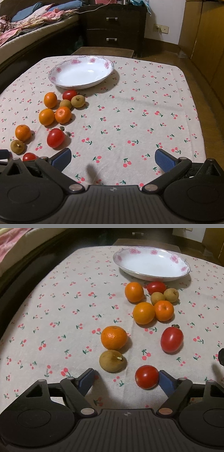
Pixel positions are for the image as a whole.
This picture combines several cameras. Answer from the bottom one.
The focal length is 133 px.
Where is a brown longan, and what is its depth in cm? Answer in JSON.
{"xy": [113, 360], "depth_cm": 15.1}
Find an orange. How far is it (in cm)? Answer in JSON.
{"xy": [113, 338], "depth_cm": 16.2}
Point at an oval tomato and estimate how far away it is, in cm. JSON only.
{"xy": [171, 339], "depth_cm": 16.5}
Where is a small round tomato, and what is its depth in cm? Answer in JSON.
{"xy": [146, 376], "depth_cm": 14.3}
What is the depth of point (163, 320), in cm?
20.2
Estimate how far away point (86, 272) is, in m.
0.283
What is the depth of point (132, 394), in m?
0.151
